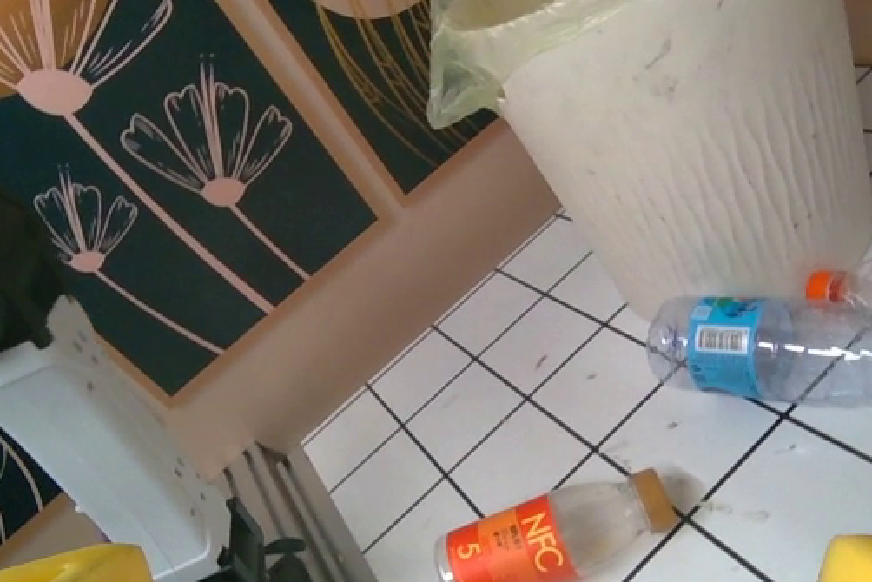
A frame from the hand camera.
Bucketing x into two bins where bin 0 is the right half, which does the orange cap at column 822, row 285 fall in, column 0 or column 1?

Column 0.

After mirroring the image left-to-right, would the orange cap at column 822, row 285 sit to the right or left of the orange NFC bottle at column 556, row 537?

Left.

